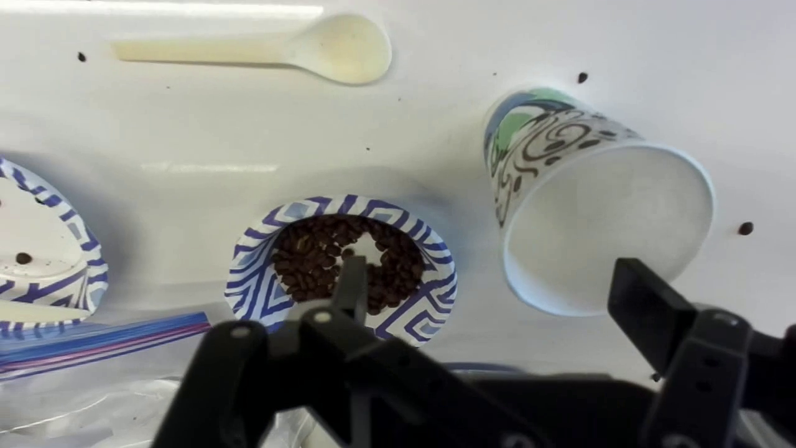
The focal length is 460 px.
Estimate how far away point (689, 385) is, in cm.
8.4
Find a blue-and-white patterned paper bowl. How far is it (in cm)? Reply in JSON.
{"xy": [258, 299], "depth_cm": 31.3}
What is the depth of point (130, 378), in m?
0.348
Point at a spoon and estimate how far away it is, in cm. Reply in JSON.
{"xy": [341, 48], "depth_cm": 24.5}
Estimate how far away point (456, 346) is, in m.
0.387
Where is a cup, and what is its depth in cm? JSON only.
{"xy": [606, 198], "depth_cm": 18.2}
